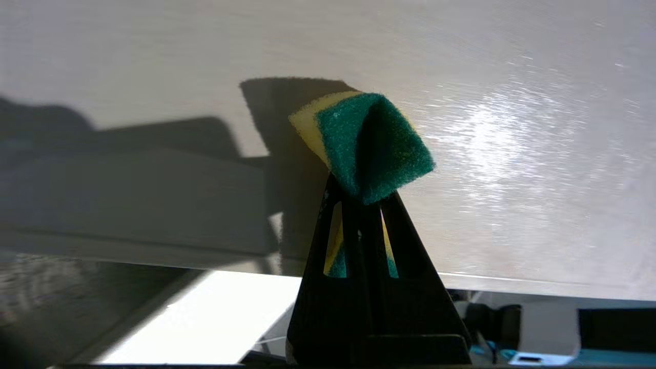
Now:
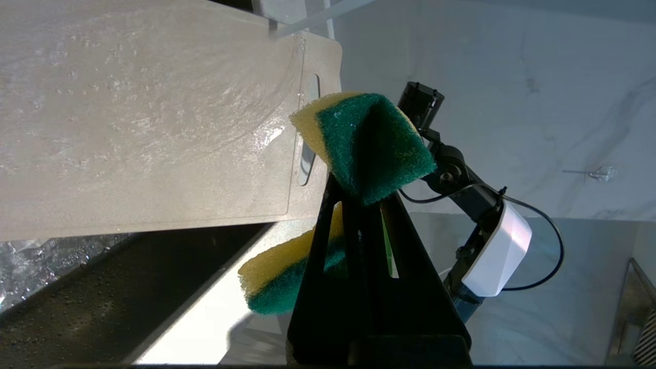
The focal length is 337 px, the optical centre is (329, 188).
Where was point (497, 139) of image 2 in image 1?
out of view
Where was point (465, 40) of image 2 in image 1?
out of view
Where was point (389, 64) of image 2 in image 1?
out of view
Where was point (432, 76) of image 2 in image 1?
out of view
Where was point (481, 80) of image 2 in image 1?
out of view
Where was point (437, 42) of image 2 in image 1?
out of view
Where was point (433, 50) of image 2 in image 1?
out of view
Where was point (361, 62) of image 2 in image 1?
out of view
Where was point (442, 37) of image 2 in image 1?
out of view
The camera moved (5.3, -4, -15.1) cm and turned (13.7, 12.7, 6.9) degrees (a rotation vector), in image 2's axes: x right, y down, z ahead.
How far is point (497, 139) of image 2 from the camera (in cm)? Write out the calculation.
In image 1: out of view, so can't triangulate
Estimated depth ~ 64.4 cm
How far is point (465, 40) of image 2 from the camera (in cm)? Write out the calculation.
In image 1: out of view, so can't triangulate
Estimated depth ~ 60.2 cm
